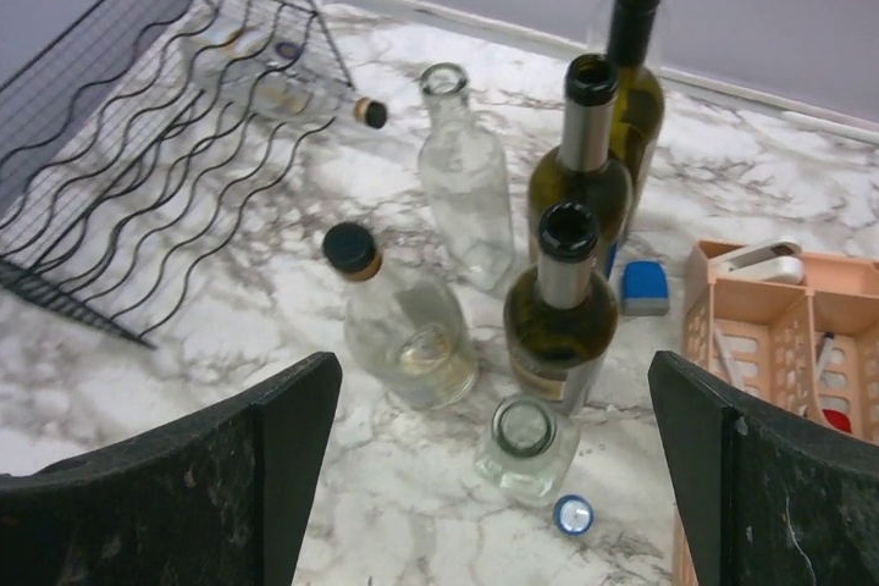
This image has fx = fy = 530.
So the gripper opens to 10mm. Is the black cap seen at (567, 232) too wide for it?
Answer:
yes
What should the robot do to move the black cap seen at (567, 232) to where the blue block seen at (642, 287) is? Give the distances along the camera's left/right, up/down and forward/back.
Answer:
right 101mm; down 21mm; forward 274mm
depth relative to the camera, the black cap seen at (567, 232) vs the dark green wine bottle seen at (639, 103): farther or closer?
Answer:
closer
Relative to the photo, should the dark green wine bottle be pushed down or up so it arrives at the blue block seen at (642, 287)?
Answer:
down
